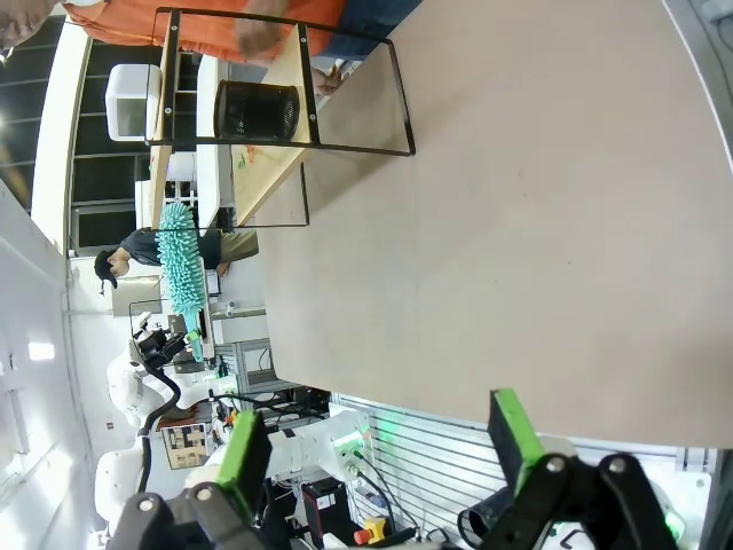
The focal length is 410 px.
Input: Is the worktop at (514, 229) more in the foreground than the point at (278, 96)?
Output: yes
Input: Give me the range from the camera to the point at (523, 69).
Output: 391 millimeters
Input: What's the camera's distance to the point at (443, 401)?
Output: 565 millimeters
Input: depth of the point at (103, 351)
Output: 4883 millimeters
